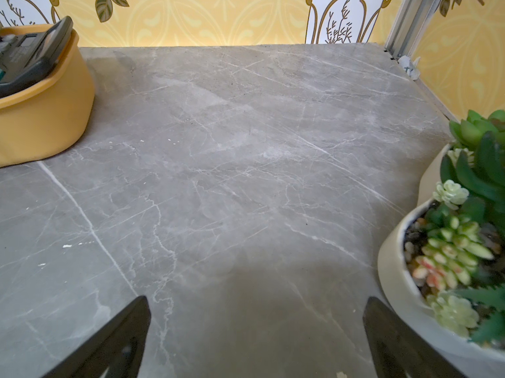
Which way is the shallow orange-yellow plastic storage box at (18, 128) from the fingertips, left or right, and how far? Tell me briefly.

Best guess: 8.0 in to the left.

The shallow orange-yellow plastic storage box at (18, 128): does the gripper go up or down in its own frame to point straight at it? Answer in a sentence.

In the gripper's frame, pointing straight at the shallow orange-yellow plastic storage box at (18, 128) requires the gripper to move up.

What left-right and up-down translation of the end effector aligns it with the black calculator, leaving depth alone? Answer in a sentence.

Correction is 8.5 in to the left and 3.5 in up.

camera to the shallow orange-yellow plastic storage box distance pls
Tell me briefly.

Maybe 7.5 in.

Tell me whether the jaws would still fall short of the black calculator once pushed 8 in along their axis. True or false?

false

